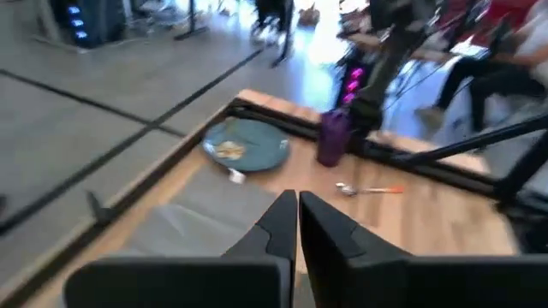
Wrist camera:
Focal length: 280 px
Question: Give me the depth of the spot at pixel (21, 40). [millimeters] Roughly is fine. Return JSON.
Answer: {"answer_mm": 2909}

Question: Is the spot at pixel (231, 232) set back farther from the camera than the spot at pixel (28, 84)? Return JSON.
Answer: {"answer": false}

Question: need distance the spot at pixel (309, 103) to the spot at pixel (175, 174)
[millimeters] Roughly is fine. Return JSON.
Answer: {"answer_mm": 2095}

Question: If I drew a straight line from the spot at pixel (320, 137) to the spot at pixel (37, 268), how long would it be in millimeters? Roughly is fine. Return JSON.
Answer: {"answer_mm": 531}

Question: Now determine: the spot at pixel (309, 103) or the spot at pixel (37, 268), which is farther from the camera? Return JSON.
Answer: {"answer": "spot at pixel (309, 103)"}

